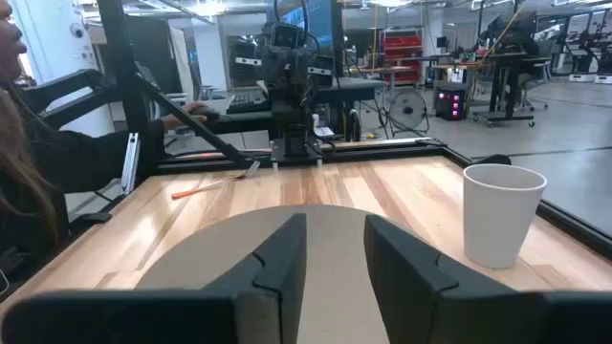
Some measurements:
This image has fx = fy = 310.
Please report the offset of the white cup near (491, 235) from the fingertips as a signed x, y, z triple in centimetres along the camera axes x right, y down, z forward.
20.2, 5.3, 24.5
